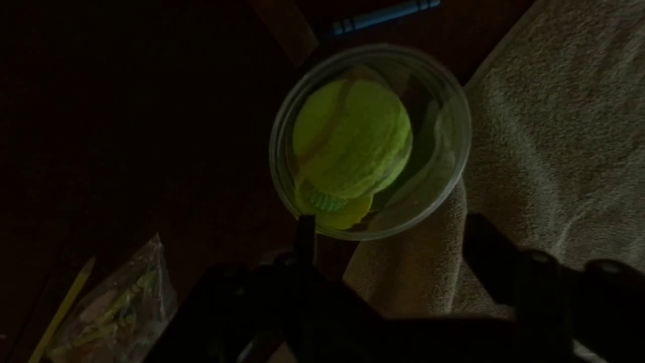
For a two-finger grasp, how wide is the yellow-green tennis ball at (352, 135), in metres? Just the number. 0.057
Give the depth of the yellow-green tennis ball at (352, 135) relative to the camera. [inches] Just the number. 6.6
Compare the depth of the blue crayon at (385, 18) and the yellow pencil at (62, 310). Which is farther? yellow pencil
